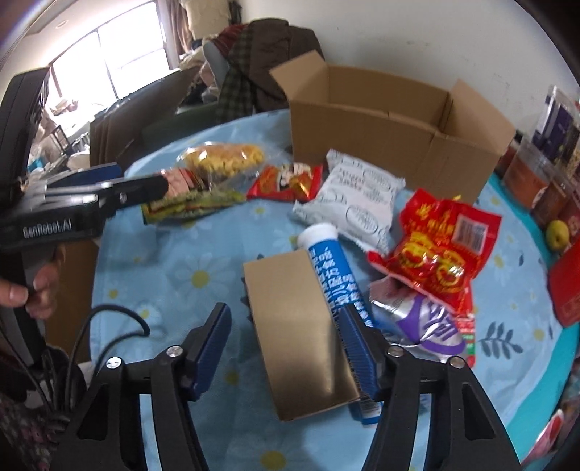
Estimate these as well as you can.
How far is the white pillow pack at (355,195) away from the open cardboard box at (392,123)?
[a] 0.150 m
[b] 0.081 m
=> [b] 0.081 m
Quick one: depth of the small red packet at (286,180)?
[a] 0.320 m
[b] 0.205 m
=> [b] 0.205 m
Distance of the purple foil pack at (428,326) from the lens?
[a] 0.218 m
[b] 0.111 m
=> [b] 0.111 m
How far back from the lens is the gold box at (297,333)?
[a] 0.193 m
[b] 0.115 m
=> [b] 0.115 m
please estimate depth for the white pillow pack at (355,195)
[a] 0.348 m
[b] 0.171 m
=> [b] 0.171 m
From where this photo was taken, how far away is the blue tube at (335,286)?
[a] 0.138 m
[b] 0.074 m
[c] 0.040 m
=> [a] 0.138 m
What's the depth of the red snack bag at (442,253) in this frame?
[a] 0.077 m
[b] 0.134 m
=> [b] 0.134 m
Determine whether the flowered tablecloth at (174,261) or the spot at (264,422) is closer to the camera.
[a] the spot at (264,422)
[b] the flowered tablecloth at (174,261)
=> [a] the spot at (264,422)
